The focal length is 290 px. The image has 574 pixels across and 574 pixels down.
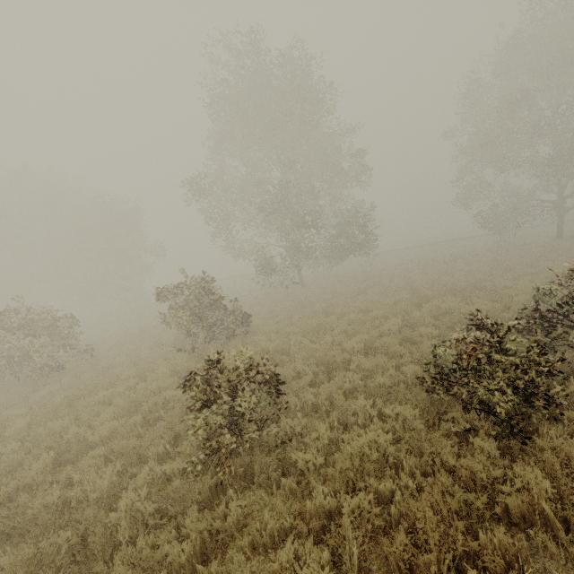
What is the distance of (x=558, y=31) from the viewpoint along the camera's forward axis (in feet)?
62.7

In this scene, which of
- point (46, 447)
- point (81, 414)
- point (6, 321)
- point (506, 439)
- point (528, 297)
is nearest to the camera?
point (506, 439)

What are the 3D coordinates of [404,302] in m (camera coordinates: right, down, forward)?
(5.71, 0.76, 13.90)

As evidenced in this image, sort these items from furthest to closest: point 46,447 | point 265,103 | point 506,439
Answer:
point 265,103 > point 46,447 > point 506,439

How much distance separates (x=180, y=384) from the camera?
5.25m

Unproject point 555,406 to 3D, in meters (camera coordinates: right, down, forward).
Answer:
(4.82, 2.15, 5.15)

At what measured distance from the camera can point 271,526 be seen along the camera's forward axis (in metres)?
3.92

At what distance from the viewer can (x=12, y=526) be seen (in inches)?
191

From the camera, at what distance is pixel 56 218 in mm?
28953

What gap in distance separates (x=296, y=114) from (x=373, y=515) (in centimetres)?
1986

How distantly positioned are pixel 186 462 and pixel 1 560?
2.64m

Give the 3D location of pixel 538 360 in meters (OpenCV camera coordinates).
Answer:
(3.76, 1.09, 4.29)

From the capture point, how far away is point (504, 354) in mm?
4594

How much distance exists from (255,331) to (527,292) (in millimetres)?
11474

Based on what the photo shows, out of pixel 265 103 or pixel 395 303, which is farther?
pixel 265 103

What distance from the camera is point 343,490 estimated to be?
4254 millimetres

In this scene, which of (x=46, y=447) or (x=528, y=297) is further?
(x=528, y=297)

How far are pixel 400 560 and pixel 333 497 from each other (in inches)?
49.6

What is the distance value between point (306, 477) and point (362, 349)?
5294mm

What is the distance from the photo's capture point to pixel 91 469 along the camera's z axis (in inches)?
220

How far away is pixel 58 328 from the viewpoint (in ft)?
40.7
